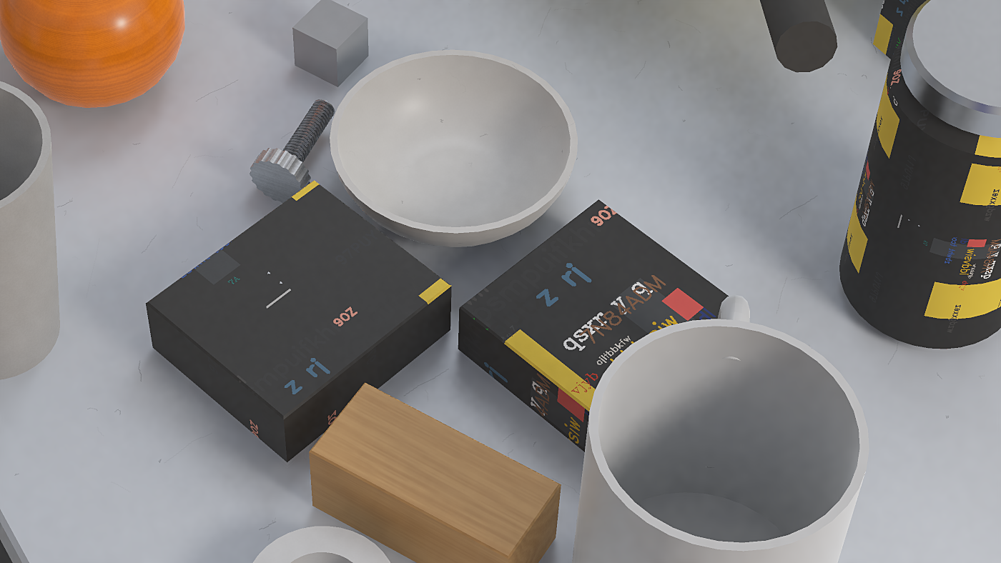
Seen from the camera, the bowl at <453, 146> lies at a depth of 879 millimetres.
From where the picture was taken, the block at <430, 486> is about 735 millimetres away.
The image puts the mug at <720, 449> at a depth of 752 millimetres.
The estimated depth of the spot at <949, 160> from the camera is 739 millimetres.
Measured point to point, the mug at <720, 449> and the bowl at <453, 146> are 199 millimetres apart.
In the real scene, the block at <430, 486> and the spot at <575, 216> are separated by 171 millimetres, point to point.
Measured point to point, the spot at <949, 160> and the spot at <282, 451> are 264 millimetres apart.
